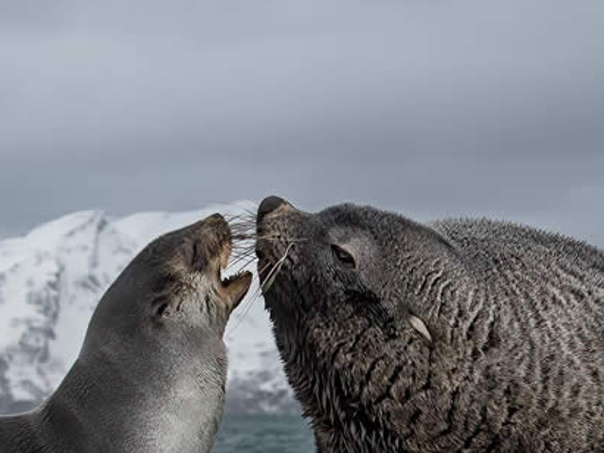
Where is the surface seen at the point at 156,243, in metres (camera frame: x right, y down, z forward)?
(-0.80, 0.09, 8.03)

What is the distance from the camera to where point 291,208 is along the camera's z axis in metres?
7.34

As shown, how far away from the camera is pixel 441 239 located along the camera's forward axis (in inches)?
292

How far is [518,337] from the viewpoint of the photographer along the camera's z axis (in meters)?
7.10

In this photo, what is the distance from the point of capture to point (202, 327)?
7.80 meters

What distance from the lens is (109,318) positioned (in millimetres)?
7805

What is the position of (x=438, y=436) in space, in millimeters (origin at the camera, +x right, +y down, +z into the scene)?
(650, 998, 6968)

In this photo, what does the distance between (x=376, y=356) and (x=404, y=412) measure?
0.30m

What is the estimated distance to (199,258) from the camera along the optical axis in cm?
787

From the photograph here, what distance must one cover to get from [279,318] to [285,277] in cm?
22

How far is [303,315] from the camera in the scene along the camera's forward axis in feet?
23.3

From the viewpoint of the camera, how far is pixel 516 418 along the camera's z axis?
22.8 feet

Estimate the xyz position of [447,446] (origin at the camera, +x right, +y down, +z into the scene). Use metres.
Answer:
(0.69, 1.05, 6.97)

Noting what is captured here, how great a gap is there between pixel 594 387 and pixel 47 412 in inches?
110

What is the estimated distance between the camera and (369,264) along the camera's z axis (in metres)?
7.07

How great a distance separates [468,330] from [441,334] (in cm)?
14

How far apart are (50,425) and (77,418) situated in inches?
5.6

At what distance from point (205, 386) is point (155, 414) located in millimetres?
329
